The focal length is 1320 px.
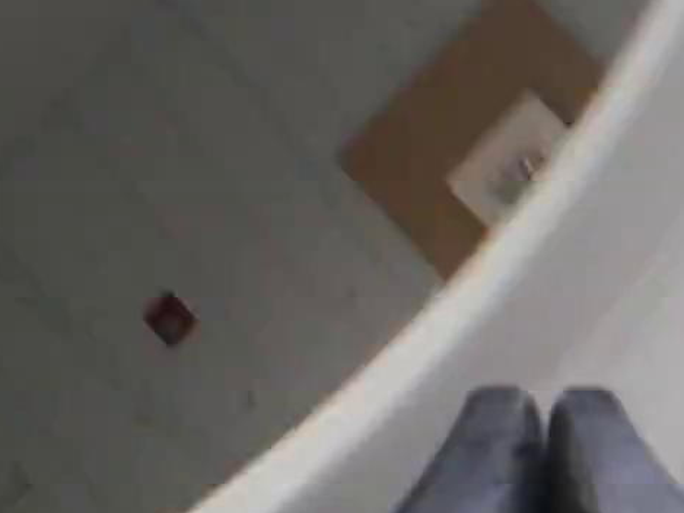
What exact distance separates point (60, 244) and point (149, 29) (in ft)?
2.007

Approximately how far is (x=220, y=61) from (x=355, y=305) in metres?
0.731

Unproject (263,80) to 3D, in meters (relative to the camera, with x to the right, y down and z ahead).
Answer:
(-0.206, -0.462, 3.535)

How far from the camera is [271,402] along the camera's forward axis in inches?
140.40

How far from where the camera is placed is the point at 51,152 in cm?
365.8

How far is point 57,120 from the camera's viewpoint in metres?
3.654

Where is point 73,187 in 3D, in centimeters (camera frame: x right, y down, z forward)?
(-69.7, -18.7, 365.2)

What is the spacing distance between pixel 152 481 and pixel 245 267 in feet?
1.997

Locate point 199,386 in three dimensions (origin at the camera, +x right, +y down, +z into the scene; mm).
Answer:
(-366, 338, 3611)

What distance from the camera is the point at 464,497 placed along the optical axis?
0.094 metres

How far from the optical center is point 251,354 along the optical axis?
357.6 cm

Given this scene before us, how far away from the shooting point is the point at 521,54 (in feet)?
11.128

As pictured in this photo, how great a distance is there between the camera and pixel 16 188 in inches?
144.92

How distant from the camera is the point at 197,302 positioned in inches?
141.74

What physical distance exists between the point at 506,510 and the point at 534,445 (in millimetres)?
13

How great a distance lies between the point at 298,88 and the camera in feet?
11.540
